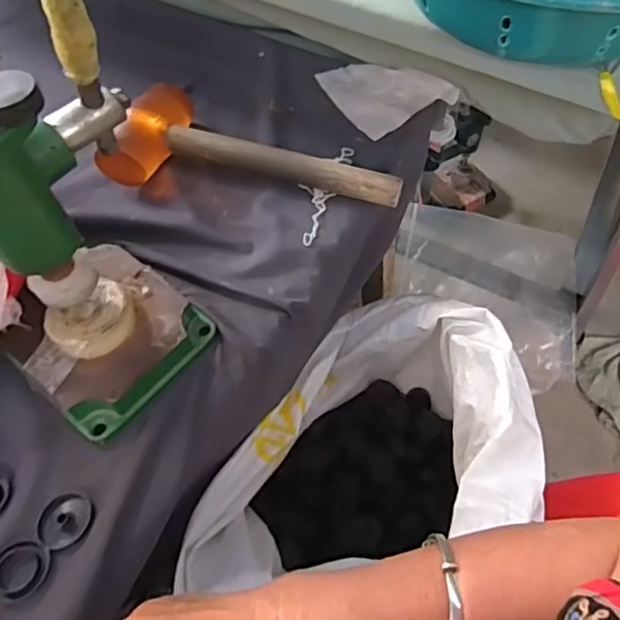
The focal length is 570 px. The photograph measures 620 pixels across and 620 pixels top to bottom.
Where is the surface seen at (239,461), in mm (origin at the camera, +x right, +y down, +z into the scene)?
(-60, 135, 585)

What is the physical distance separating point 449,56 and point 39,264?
328mm

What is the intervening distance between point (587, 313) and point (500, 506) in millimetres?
406

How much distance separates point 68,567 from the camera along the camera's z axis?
16.84 inches

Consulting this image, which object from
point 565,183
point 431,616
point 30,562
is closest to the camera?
point 431,616

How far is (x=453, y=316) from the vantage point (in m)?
0.58

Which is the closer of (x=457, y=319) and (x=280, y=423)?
(x=457, y=319)

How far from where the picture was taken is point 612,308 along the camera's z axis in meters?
1.00

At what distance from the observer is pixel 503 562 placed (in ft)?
1.11

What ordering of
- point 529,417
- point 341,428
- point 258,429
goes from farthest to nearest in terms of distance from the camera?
point 341,428
point 258,429
point 529,417

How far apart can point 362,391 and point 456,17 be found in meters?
0.49

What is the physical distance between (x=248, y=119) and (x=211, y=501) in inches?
14.88

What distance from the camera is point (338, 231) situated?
0.55m

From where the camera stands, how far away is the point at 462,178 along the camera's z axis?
1126 mm

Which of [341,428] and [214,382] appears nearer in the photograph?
[214,382]

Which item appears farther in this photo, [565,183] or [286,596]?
[565,183]

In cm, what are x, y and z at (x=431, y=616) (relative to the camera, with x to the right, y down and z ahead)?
(6.8, 15.9, 33.0)

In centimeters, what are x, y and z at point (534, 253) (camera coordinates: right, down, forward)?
(36.3, -9.0, 87.4)

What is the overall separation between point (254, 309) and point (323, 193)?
0.14 meters

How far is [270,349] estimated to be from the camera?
0.50 metres

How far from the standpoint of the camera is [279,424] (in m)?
0.65

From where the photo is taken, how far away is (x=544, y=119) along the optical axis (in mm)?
574

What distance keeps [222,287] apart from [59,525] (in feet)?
0.65
